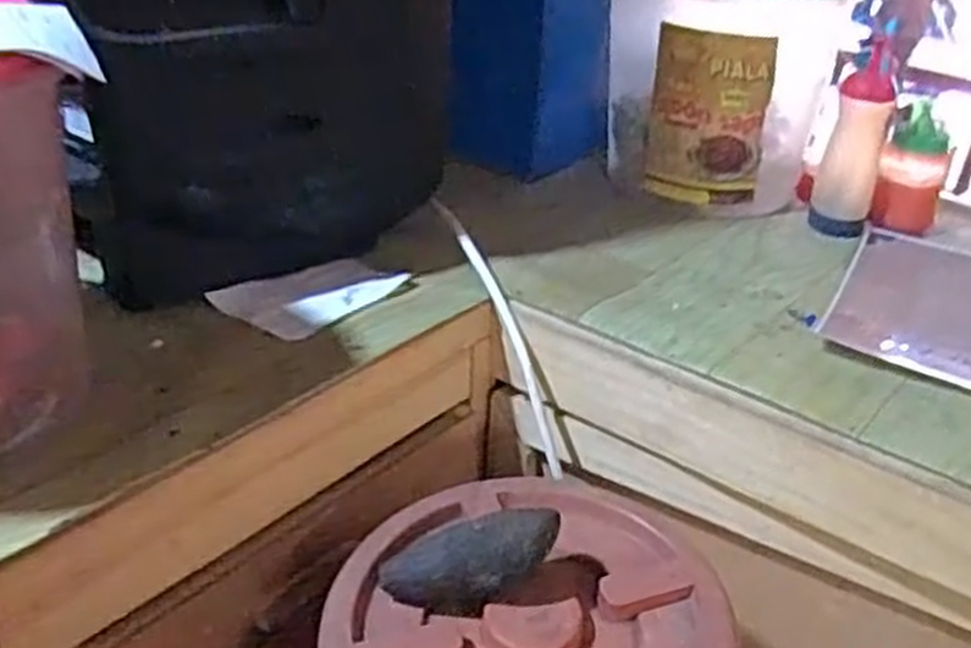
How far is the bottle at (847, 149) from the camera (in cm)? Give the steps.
Endpoints: (880, 36), (831, 236)
True span ≈ 20.7 cm
Span in pixels = √((880 - 831)² + (236 - 36)²) = 206 px
Focal length ≈ 970 px
Depth = focal length × true span / span in pixels = 970 × 20.7 / 206 = 97.5 cm
